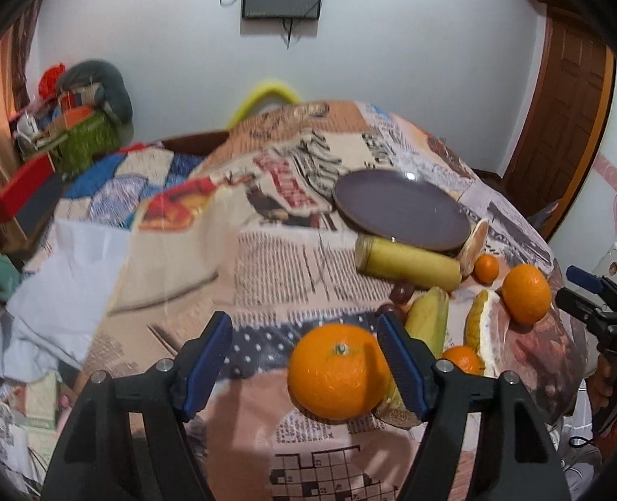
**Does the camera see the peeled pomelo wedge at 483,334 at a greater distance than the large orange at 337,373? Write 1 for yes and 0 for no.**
1

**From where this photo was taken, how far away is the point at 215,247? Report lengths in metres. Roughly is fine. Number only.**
0.25

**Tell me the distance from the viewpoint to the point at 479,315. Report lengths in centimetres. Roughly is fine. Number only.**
18

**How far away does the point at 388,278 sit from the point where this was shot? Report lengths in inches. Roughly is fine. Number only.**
9

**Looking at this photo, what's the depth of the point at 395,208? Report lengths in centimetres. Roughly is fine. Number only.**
32

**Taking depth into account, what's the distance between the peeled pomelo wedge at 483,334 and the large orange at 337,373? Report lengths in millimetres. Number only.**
140

